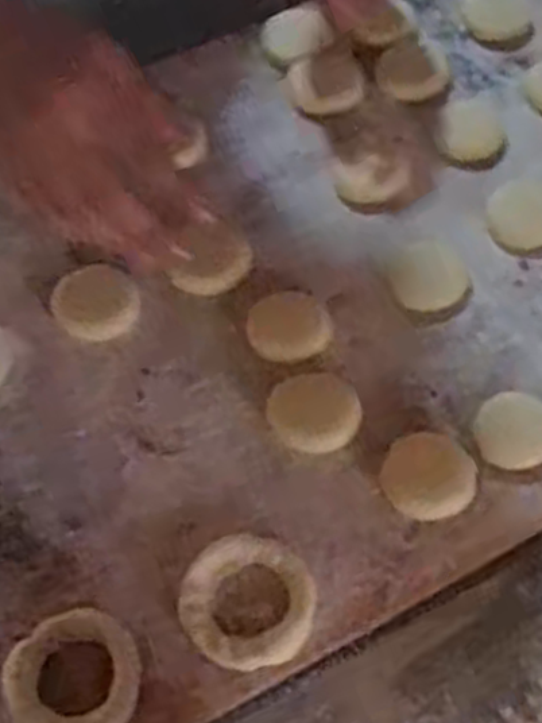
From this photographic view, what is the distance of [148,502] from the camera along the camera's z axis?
593mm

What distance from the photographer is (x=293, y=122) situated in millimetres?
748

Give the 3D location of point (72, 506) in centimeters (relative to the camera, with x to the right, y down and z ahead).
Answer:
(-10.7, 7.9, 59.5)

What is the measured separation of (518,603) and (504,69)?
381 mm

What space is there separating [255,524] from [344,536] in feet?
0.160

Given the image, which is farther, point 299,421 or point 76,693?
point 299,421

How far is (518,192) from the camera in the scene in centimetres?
67.0

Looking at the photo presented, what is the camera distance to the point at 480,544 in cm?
56.8

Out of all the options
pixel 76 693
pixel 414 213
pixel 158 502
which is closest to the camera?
pixel 76 693

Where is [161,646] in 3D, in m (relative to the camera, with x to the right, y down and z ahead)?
(-0.054, 0.144, 0.545)

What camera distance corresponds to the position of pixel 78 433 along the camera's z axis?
2.031 ft

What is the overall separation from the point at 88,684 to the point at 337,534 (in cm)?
14.6

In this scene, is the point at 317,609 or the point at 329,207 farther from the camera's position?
the point at 329,207

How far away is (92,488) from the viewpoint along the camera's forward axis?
0.600 metres

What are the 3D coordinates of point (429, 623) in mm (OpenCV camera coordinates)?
(84, 139, 555)

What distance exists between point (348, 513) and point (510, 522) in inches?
3.49

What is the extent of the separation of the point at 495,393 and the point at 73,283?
0.258 m

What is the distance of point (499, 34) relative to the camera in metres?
0.756

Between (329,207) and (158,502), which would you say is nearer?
(158,502)

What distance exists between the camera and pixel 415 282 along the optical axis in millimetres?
649

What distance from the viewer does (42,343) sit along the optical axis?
663mm

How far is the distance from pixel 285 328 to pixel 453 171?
0.159 m

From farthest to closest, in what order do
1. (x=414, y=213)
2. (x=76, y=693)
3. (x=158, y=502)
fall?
(x=414, y=213) > (x=158, y=502) > (x=76, y=693)
